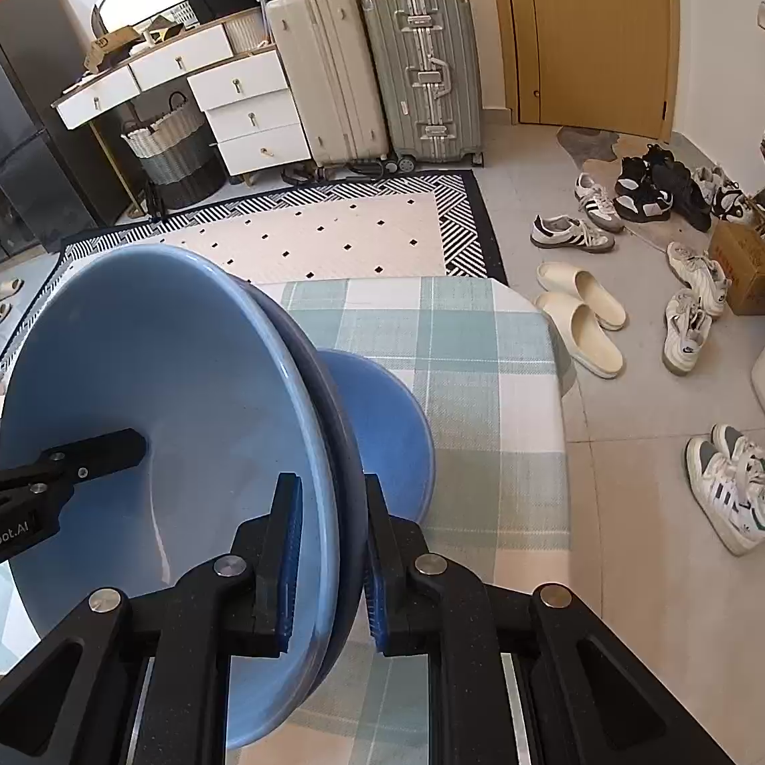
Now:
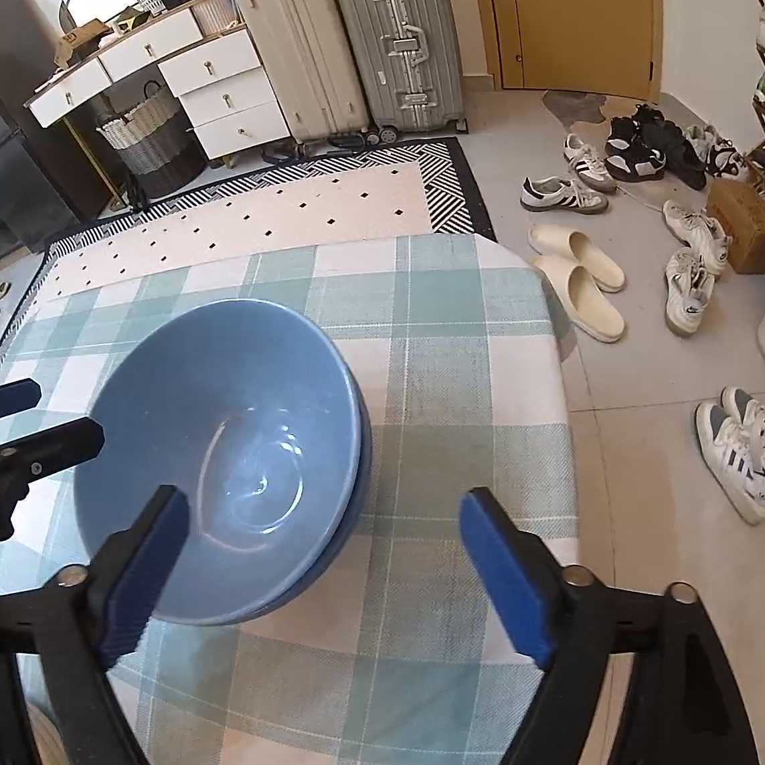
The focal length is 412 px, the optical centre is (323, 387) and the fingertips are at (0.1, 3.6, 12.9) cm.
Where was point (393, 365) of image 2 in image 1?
[416, 394]
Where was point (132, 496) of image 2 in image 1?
[163, 507]
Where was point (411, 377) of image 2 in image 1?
[431, 405]
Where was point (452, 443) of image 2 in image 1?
[464, 464]
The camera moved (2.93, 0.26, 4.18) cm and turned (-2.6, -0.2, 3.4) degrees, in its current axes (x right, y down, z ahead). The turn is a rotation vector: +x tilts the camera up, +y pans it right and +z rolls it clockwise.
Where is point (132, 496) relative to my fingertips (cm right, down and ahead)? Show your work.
In image 1: (163, 507)
Lens distortion: too large to triangulate
Depth by eye ≈ 24.6 cm
Right of the camera ≈ -12.7 cm
Down from the camera ≈ 7.3 cm
Offset = (right, down, depth) - fingertips = (-12.7, 7.3, 24.6) - (0.1, 3.6, 12.9) = (-12.8, 3.7, 11.7) cm
Between the fingers? no
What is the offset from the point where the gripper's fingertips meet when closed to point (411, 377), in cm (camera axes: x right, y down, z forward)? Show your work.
In image 1: (431, 405)
Lens distortion: too large to triangulate
Depth by eye ≈ 31.4 cm
Right of the camera = (x - centre x) · depth / focal length = (411 - 323) · 31.4 / 412 = 6.7 cm
Down from the camera = (y - centre y) · depth / focal length = (377 - 387) · 31.4 / 412 = -0.8 cm
Offset = (right, down, depth) - fingertips = (6.7, -0.8, 31.4) - (0.1, 3.6, 12.9) = (6.6, -4.4, 18.5) cm
Between the fingers? no
